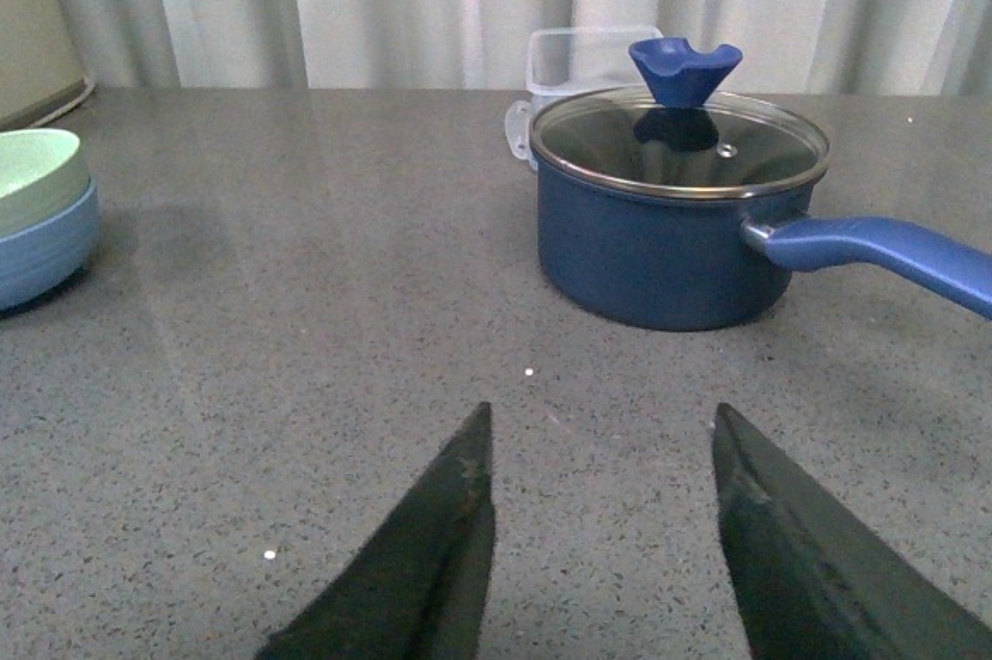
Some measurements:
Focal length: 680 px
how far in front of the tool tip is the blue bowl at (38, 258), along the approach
25.4 cm.
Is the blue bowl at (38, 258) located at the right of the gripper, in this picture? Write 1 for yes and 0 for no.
0
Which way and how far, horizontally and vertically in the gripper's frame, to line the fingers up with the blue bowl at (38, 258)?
28.8 cm to the left / 11.6 cm down.
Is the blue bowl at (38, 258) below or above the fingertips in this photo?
Above.
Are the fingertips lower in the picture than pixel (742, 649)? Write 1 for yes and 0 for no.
0.
